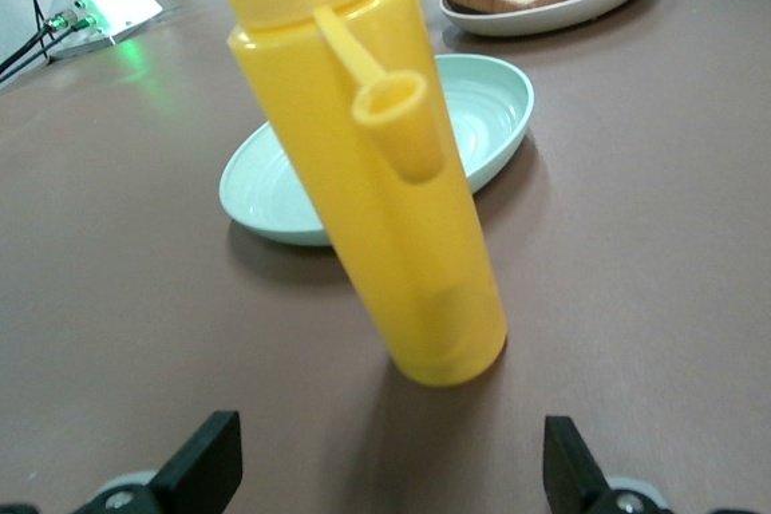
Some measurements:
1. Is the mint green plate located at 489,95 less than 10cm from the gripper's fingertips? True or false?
false
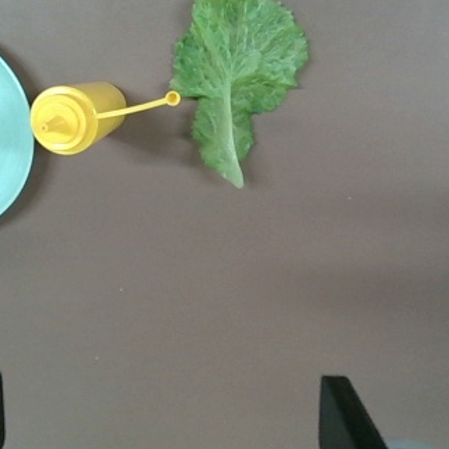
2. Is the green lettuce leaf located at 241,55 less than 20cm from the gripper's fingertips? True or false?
false
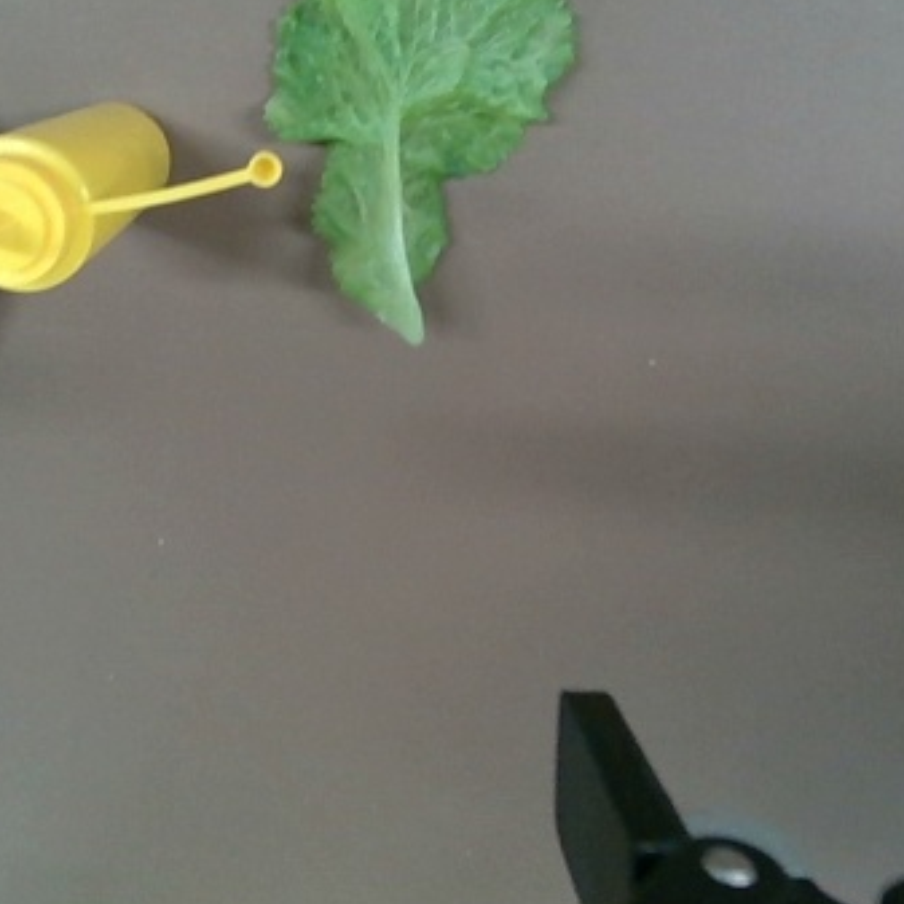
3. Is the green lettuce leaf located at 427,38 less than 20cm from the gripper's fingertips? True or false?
false
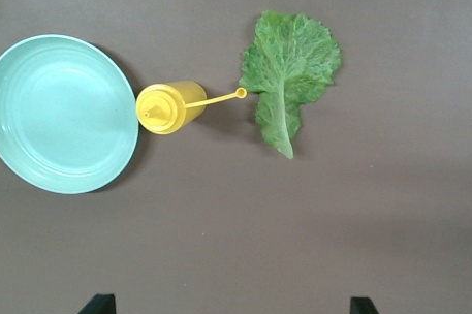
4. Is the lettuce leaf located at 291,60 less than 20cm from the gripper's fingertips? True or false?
false
